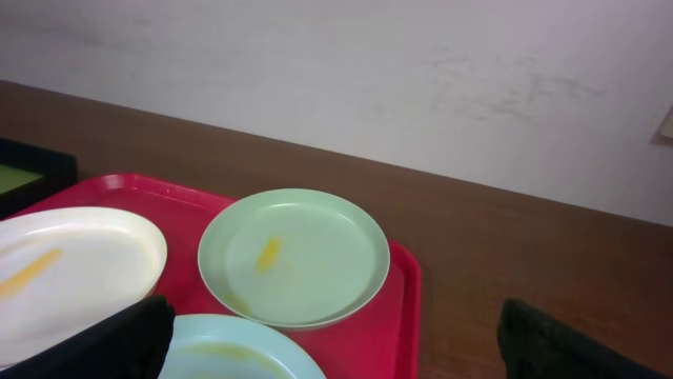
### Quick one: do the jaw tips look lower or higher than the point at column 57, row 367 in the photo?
In the photo, the jaw tips appear higher than the point at column 57, row 367.

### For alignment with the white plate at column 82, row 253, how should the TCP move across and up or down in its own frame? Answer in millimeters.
The in-plane displacement from the gripper axis to the white plate at column 82, row 253 amounts to 246 mm to the left and 123 mm down.

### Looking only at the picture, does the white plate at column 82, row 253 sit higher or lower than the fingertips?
The white plate at column 82, row 253 is higher in the picture.

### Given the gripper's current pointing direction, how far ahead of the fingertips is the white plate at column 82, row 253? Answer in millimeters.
The approach depth from the fingertips to the white plate at column 82, row 253 is about 200 mm.

